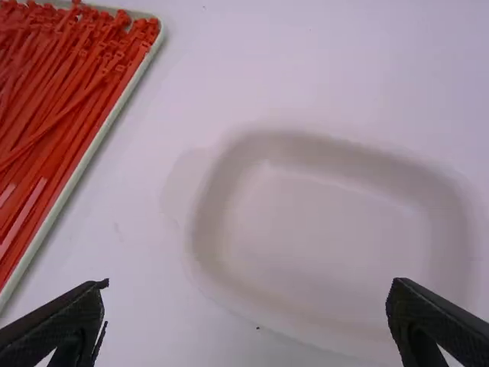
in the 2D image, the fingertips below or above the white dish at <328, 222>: below
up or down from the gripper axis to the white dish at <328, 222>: down
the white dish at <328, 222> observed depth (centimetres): 24.0
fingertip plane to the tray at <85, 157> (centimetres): 18.7
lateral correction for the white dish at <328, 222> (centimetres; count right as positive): 6.5
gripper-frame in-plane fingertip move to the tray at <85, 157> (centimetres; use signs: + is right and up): -14.9, -2.2
